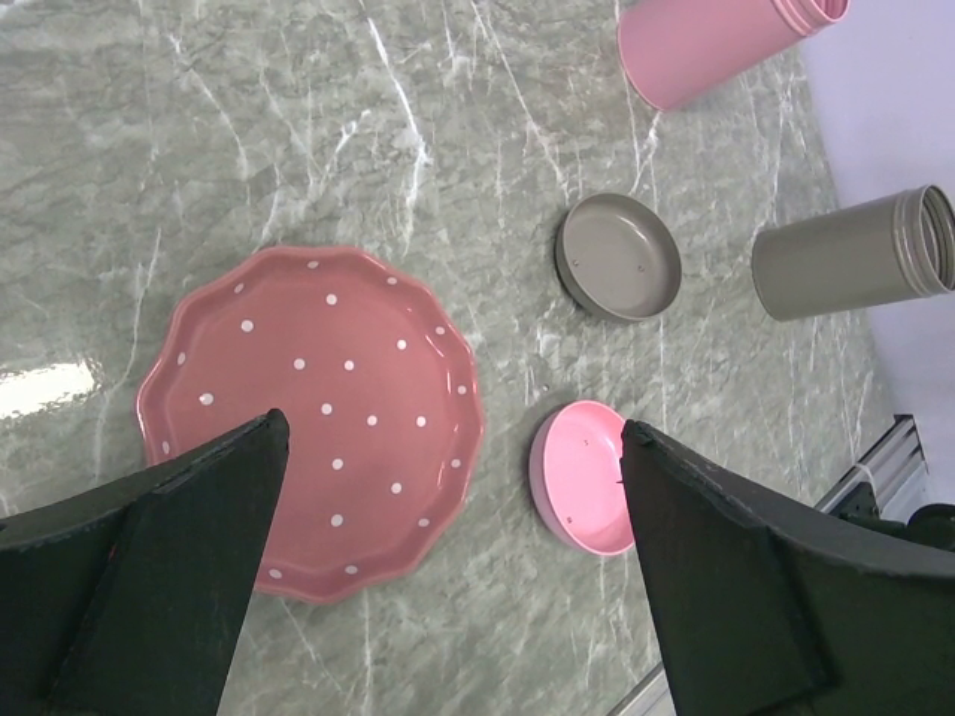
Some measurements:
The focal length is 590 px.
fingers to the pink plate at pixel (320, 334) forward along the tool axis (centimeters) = 14.5
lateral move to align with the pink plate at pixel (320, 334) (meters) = 0.086 left
